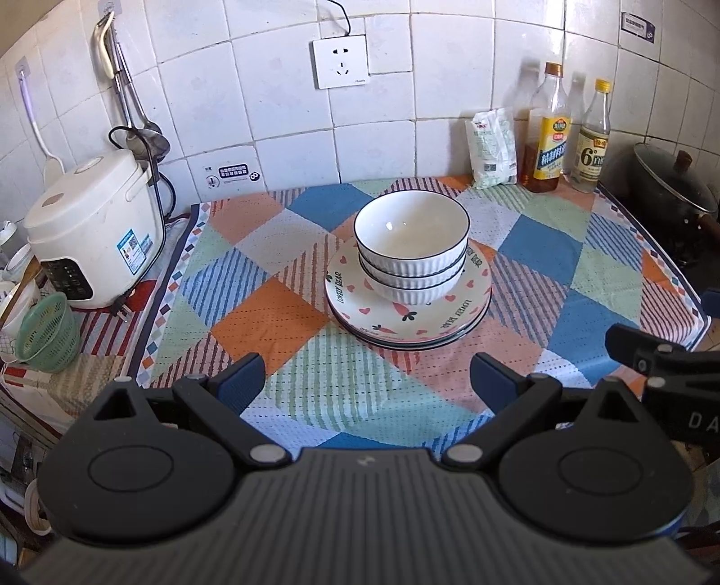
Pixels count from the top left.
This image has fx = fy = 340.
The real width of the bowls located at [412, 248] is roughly 0.114 meters.
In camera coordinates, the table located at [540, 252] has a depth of 0.476 meters.
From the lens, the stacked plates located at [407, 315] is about 0.389 meters away.
